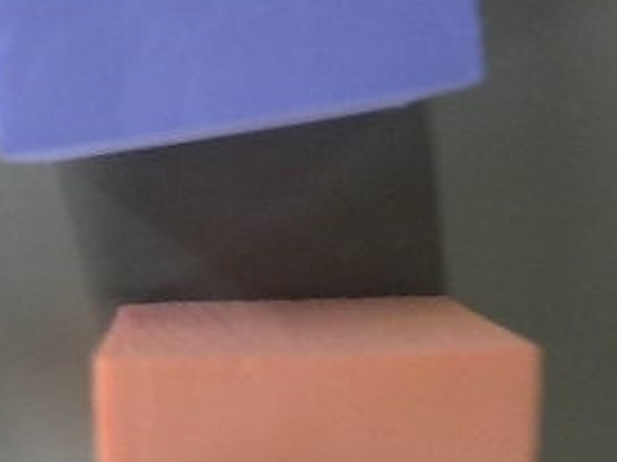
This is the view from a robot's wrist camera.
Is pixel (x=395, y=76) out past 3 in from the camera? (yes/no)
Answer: yes
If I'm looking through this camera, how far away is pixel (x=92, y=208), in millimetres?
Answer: 195 mm
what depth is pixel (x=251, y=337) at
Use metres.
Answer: 0.157 m
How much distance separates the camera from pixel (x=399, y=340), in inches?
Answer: 6.0 in
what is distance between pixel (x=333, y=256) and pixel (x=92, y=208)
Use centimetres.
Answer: 4.5 cm
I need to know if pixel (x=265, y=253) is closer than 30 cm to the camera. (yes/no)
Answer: yes
